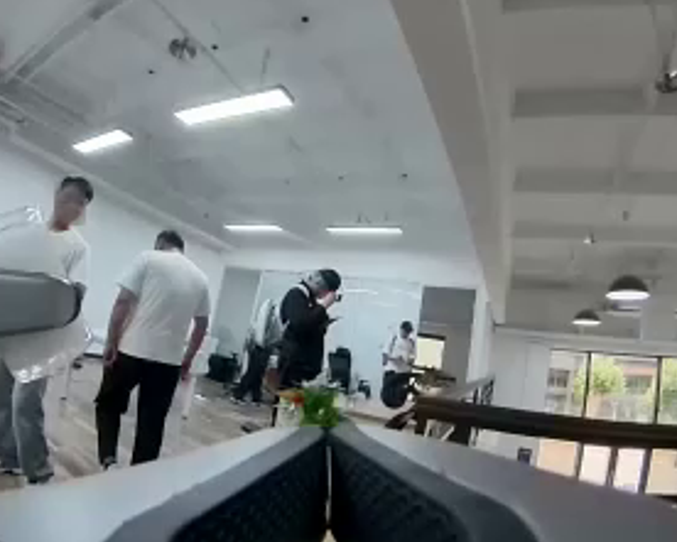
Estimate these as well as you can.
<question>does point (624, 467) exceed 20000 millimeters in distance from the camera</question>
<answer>no</answer>
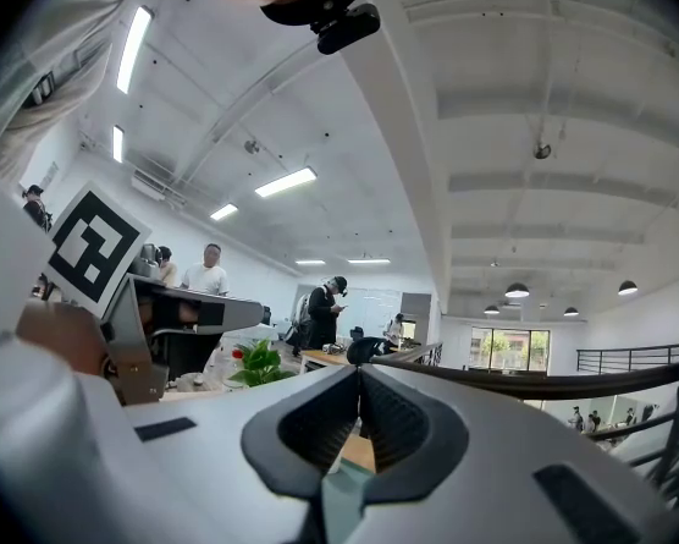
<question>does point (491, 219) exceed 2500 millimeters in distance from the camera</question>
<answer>yes</answer>
